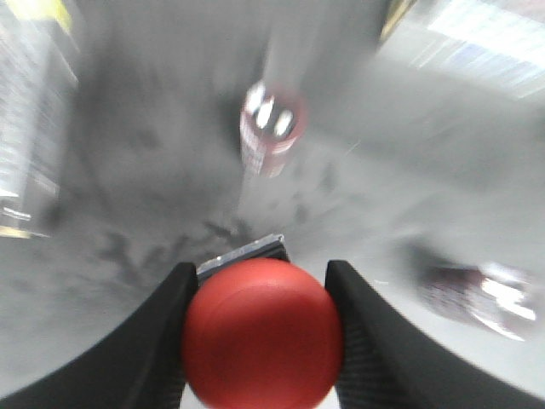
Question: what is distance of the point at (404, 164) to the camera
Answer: about 25.4 cm

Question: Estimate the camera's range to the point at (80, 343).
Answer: about 24.1 cm

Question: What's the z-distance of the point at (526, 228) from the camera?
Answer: about 24.8 cm

